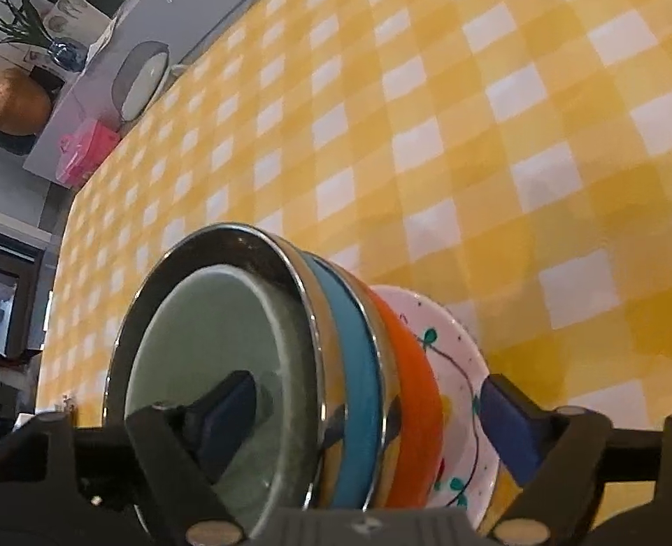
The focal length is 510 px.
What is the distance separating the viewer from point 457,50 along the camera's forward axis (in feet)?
0.95

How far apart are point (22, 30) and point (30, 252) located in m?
1.23

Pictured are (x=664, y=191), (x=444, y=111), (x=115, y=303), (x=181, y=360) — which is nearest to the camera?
(x=181, y=360)

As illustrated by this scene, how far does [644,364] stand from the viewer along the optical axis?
0.558 ft

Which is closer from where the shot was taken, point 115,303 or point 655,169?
point 655,169

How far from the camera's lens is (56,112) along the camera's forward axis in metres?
2.02

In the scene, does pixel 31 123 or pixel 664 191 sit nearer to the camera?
pixel 664 191

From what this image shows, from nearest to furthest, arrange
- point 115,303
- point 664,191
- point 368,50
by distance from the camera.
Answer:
1. point 664,191
2. point 368,50
3. point 115,303

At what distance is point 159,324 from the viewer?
6.44 inches

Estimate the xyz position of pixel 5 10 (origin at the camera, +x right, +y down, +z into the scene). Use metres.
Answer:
(-1.427, -1.092, 1.702)

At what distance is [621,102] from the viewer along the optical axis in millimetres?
205

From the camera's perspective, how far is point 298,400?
0.368 ft

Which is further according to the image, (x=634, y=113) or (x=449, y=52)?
(x=449, y=52)

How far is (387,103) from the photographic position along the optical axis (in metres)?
0.32

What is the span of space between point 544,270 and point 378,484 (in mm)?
136

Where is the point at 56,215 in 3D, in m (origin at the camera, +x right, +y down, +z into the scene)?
(-1.501, -0.297, 2.528)

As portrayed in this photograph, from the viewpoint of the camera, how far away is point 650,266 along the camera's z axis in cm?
17.9

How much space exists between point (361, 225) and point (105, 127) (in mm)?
2100

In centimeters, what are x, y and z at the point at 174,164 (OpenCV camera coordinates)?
(-16.9, -11.1, 52.1)

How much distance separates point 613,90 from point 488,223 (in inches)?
3.51

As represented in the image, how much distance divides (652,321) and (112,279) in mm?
526

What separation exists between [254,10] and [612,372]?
0.52m

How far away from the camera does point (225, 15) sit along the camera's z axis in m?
1.71
